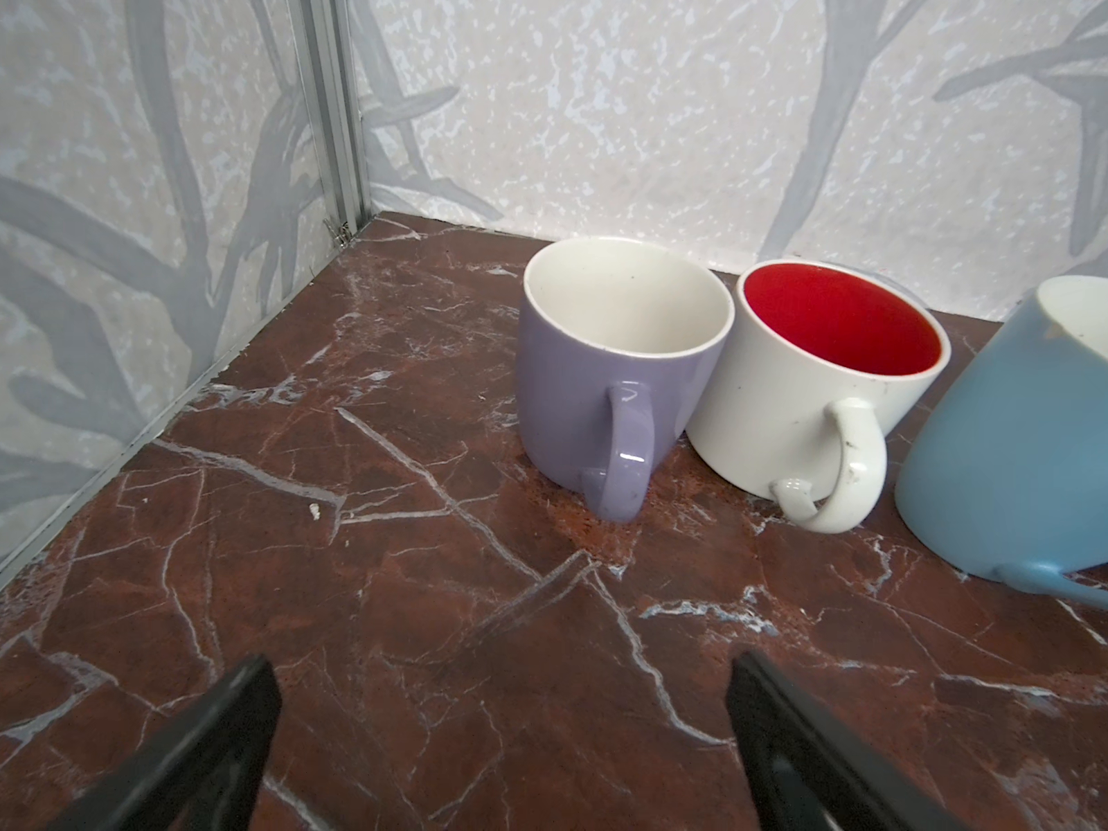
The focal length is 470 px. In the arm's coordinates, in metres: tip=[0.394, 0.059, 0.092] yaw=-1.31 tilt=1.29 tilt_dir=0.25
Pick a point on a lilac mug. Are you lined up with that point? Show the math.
Lilac mug: at (604, 361)
Where the gripper would land if lowered vertically: (487, 785)
Gap right in the picture ≈ 0.038 m
Gap up in the picture ≈ 0.099 m
Picture right, in the arm's axes = (cos(yaw), sin(yaw)) = (cos(-1.31), sin(-1.31)) = (0.258, -0.966)
Picture up, in the arm's axes = (-sin(yaw), cos(yaw)) = (0.966, 0.258)
Move = gap right · picture right + gap up · picture up = 0.038 · (0.258, -0.966) + 0.099 · (0.966, 0.258) = (0.105, -0.011) m
Target = tip + move = (0.394, 0.059) + (0.105, -0.011) = (0.499, 0.048) m
Distance to move = √(0.105² + (-0.011)²) = 0.106 m
Lined up (within 0.02 m)? 0.106 ≥ 0.02, so no
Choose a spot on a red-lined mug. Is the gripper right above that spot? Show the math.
Red-lined mug: at (826, 382)
Where the gripper would land if lowered vertically: (487, 785)
Gap right in the picture ≈ 0.125 m
Gap up in the picture ≈ 0.102 m
Picture right, in the arm's axes = (cos(yaw), sin(yaw)) = (cos(-1.31), sin(-1.31)) = (0.258, -0.966)
Picture up, in the arm's axes = (-sin(yaw), cos(yaw)) = (0.966, 0.258)
Move = gap right · picture right + gap up · picture up = 0.125 · (0.258, -0.966) + 0.102 · (0.966, 0.258) = (0.131, -0.094) m
Target = tip + move = (0.394, 0.059) + (0.131, -0.094) = (0.525, -0.035) m
Distance to move = √(0.131² + (-0.094)²) = 0.161 m
Lined up (within 0.02 m)? 0.161 ≥ 0.02, so no
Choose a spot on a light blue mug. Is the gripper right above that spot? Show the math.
Light blue mug: at (1027, 444)
Where the gripper would land if lowered vertically: (487, 785)
Gap right in the picture ≈ 0.193 m
Gap up in the picture ≈ 0.081 m
Picture right, in the arm's axes = (cos(yaw), sin(yaw)) = (cos(-1.31), sin(-1.31)) = (0.258, -0.966)
Picture up, in the arm's axes = (-sin(yaw), cos(yaw)) = (0.966, 0.258)
Move = gap right · picture right + gap up · picture up = 0.193 · (0.258, -0.966) + 0.081 · (0.966, 0.258) = (0.128, -0.166) m
Target = tip + move = (0.394, 0.059) + (0.128, -0.166) = (0.522, -0.107) m
Distance to move = √(0.128² + (-0.166)²) = 0.210 m
Lined up (within 0.02 m)? 0.210 ≥ 0.02, so no
